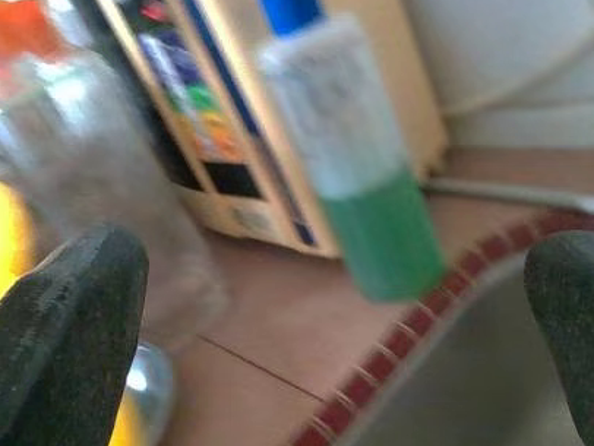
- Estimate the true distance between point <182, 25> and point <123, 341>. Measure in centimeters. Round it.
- ~30 centimetres
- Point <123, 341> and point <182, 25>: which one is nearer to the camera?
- Point <123, 341>
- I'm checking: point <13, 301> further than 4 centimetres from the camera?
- Yes
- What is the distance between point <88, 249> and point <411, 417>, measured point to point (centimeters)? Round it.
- ~30 centimetres
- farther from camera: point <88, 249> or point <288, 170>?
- Point <288, 170>
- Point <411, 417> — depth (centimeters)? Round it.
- ~34 centimetres
